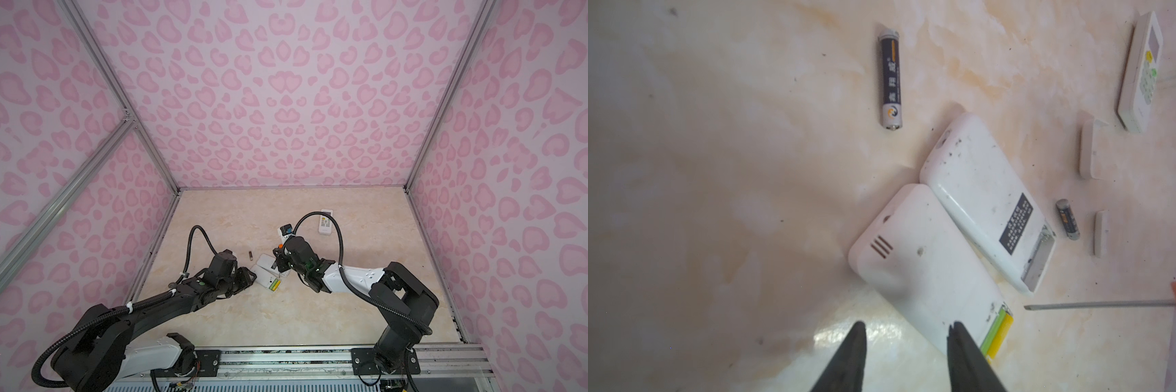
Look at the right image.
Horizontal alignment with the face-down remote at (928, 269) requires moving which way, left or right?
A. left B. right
B
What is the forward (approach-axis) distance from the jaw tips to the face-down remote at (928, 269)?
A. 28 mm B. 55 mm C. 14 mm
A
